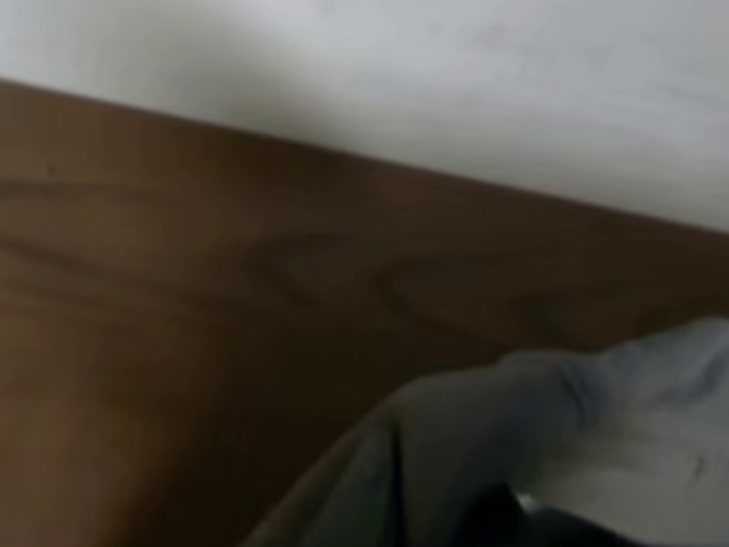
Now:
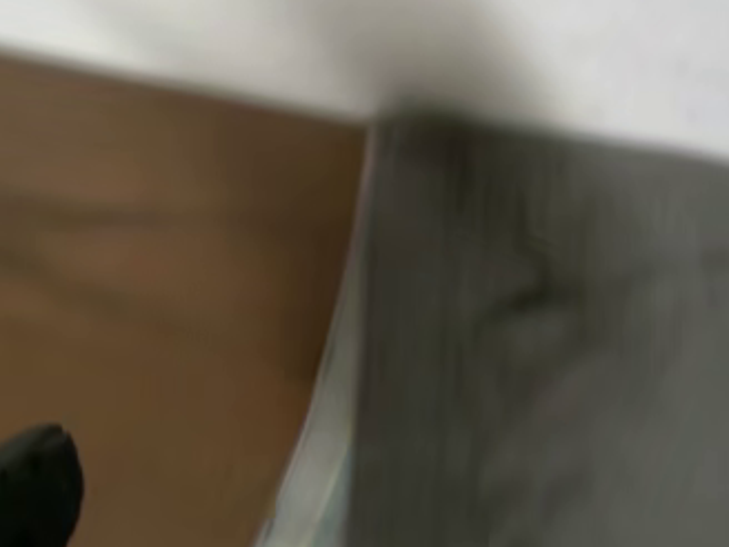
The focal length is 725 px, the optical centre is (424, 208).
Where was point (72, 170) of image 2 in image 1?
out of view
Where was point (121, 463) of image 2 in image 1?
[45, 354]
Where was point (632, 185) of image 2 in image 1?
[403, 172]
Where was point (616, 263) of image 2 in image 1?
[391, 222]
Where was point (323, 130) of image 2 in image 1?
[184, 130]
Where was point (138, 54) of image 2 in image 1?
[41, 71]
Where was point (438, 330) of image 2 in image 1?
[270, 265]
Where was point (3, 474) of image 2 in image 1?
on the gripper
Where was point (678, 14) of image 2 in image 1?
[420, 59]
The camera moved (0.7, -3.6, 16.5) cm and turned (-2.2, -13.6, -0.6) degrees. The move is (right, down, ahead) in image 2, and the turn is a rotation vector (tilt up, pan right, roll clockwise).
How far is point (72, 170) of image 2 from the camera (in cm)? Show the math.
Same point in image 1: out of view, so can't triangulate
Depth ≈ 34.5 cm
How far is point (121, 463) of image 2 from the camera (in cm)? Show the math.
Same point in image 1: (45, 354)
Lens distortion: small
Corrected for the turn = (45, 354) rotated by (2.2, 13.6, 0.6) degrees = (244, 311)
Parallax in y = 311 − 463 = -152 px
Pixels from centre = 311 − 208 = 103 px
Depth = (focal length × move down − pixels from centre × move ahead) ÷ parallax = (725 × (-3.6) − 103 × 16.5) ÷ (-152) = (-2610 − 1699.5) ÷ (-152) = -4309.5 ÷ (-152) = 28.4 cm
